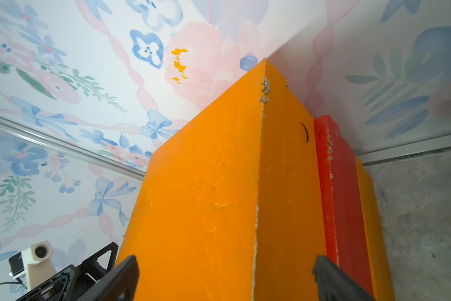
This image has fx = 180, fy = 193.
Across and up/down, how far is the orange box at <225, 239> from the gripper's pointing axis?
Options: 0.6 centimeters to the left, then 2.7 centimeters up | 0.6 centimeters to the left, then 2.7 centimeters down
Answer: 0.6 centimeters to the left, then 2.7 centimeters down
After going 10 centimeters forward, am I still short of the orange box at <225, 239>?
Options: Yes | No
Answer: No
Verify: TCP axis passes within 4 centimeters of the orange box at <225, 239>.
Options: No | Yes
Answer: Yes
